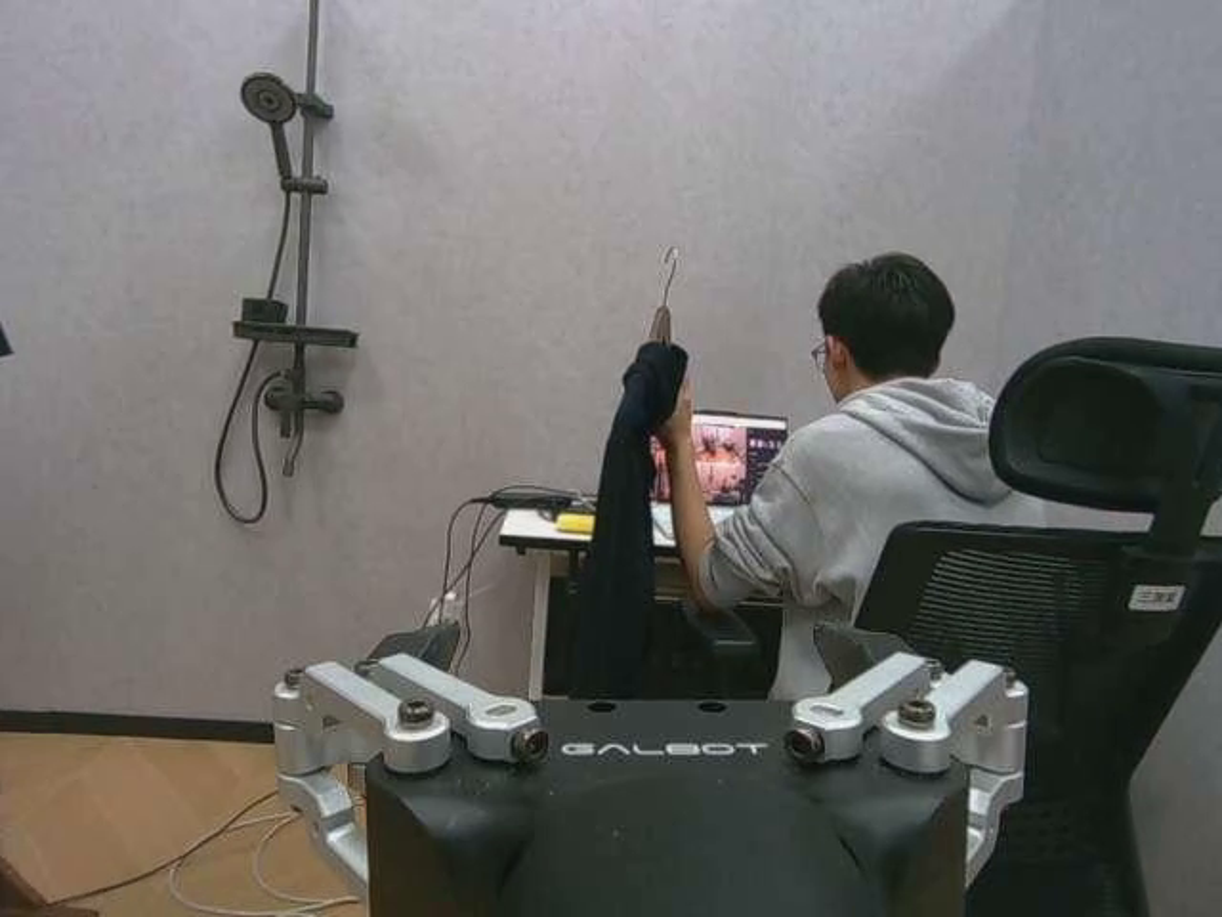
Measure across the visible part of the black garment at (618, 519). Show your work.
Real span: about 7.6 cm
Edges: (596, 516), (652, 524)
Span in pixels = sqrt((652 - 596)^2 + (524 - 516)^2) = 57 px
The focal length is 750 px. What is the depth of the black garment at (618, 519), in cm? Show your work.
Distance = focal length * real span / span in pixels = 750 * 7.6 / 57 = 100.0 cm
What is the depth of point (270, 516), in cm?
194.1
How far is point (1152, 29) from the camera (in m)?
1.52
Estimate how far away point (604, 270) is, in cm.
190.5
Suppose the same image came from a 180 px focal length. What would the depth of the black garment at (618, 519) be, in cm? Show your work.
Distance = focal length * real span / span in pixels = 180 * 7.6 / 57 = 24.0 cm
